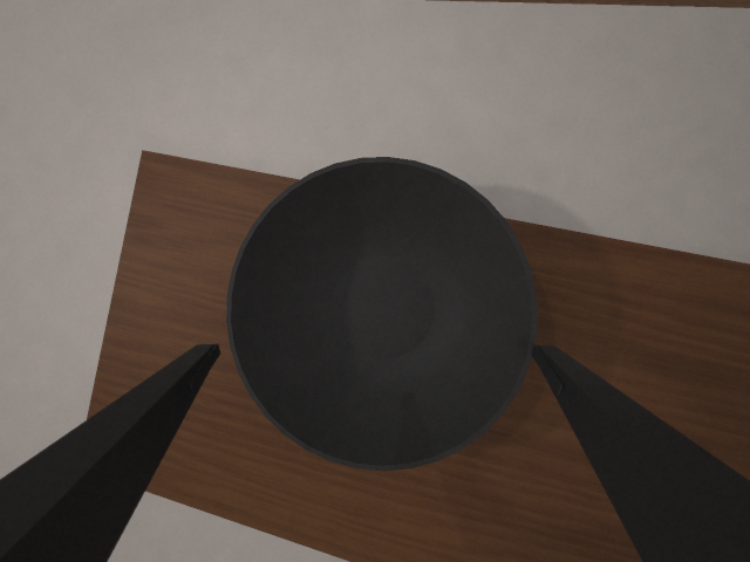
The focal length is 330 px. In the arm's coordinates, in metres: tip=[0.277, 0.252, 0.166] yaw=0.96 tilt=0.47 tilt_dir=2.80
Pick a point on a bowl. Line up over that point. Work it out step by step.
Bowl: at (381, 314)
Where the gripper would land: (400, 313)
Offset right in the picture: about -0.012 m
Offset up in the picture: about -0.001 m
Picture right, in the arm's axes = (cos(yaw), sin(yaw)) = (cos(0.96), sin(0.96)) = (0.574, 0.819)
Picture up, in the arm's axes = (-sin(yaw), cos(yaw)) = (-0.819, 0.574)
Move = offset right * picture right + offset up * picture up = -0.012 * (0.574, 0.819) + (-0.001) * (-0.819, 0.574) = (-0.006, -0.010) m
Goal = tip + move = (0.277, 0.252) + (-0.006, -0.010) = (0.271, 0.242) m
Length of the move = sqrt((-0.006)^2 + (-0.010)^2) = 0.012 m
Lined up already (within 0.02 m)? 0.012 < 0.02, so yes
